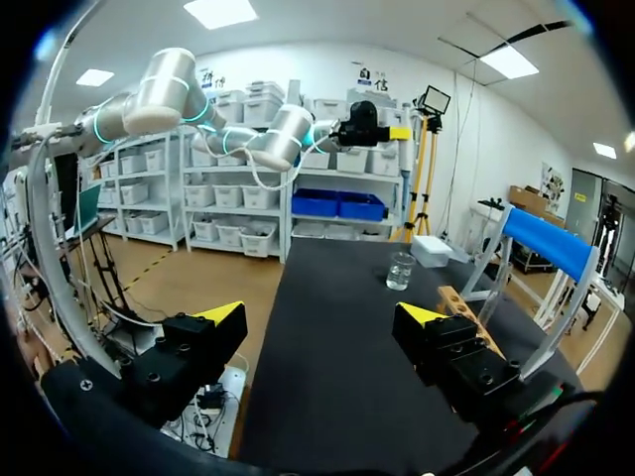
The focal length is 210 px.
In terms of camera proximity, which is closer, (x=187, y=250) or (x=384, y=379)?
(x=384, y=379)

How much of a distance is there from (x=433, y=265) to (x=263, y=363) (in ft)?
1.909

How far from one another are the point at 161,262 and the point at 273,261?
1.307m

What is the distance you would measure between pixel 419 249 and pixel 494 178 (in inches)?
113.96

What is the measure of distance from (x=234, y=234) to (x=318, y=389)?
1.968m

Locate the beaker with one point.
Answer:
[401, 270]

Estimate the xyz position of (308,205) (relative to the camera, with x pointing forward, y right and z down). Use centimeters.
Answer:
(186.6, -12.4, -23.3)

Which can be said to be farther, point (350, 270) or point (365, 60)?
point (365, 60)

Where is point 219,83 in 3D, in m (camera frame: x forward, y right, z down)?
(1.924, -1.292, -1.873)

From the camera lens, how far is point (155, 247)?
2083mm

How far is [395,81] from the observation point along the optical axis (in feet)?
6.317

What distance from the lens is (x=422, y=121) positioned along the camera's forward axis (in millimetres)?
1512

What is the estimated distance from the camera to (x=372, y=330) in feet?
1.206

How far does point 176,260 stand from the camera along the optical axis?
1.882 m

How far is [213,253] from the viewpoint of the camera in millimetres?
2148

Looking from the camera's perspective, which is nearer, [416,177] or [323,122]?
[323,122]

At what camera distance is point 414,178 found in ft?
5.694

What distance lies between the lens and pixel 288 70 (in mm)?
1907
